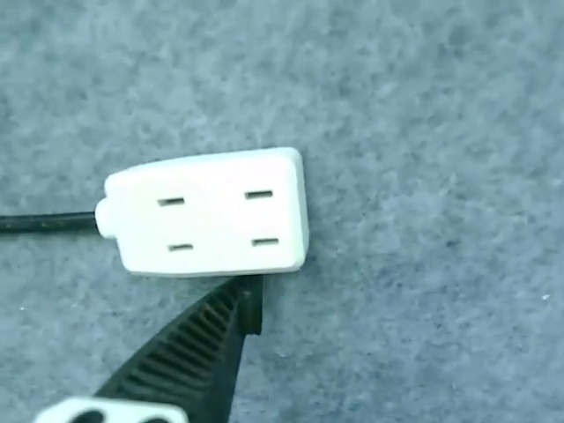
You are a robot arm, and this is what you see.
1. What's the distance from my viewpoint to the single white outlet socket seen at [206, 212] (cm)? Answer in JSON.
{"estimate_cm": 9.6}
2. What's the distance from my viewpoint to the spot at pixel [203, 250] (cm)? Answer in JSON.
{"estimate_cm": 9.9}
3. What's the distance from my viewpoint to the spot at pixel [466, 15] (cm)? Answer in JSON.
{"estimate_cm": 9.9}
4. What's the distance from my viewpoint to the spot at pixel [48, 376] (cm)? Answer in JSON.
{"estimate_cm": 13.5}
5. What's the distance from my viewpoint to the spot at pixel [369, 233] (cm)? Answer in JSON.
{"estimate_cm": 11.7}
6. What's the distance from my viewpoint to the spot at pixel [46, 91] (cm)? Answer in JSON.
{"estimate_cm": 10.8}
